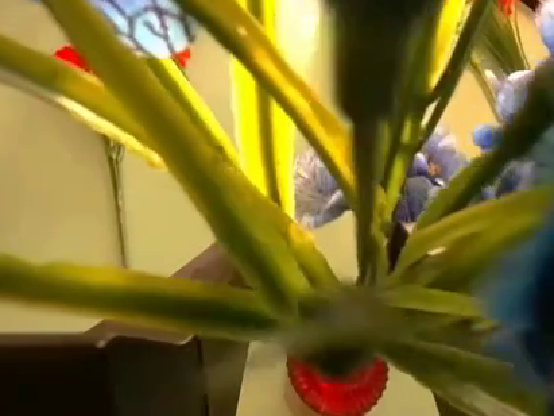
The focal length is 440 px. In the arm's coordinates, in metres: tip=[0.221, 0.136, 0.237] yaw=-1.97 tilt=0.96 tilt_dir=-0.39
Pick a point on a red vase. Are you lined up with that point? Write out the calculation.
Red vase: at (347, 396)
Going straight down, the gripper lands at: (310, 390)
Error right in the picture ≈ 0.017 m
Error up in the picture ≈ -0.015 m
Picture right, in the arm's axes = (cos(yaw), sin(yaw)) = (cos(-1.97), sin(-1.97)) = (-0.389, -0.921)
Picture up, in the arm's axes = (-sin(yaw), cos(yaw)) = (0.921, -0.389)
Move = error right × picture right + error up × picture up = 0.017 × (-0.389, -0.921) + (-0.015) × (0.921, -0.389) = (-0.020, -0.010) m
New position = tip + move = (0.221, 0.136) + (-0.020, -0.010) = (0.201, 0.126) m
Distance to move = √((-0.020)² + (-0.010)²) = 0.022 m
Lined up (within 0.02 m)? 0.022 ≥ 0.02, so no
